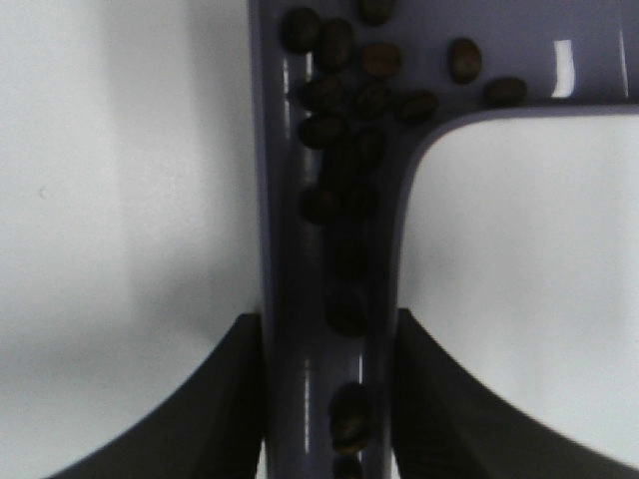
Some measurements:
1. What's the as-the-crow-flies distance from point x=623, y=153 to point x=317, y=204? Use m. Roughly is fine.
0.09 metres
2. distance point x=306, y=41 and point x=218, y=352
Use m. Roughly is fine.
0.07 metres
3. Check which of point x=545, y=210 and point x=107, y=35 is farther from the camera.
point x=545, y=210
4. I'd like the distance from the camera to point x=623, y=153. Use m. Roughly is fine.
0.13 metres
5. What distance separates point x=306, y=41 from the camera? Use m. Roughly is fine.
0.11 metres
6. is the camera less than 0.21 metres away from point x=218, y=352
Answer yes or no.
yes
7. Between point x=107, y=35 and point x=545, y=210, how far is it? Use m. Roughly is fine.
0.12 metres
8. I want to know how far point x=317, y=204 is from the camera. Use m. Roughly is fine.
0.12 metres
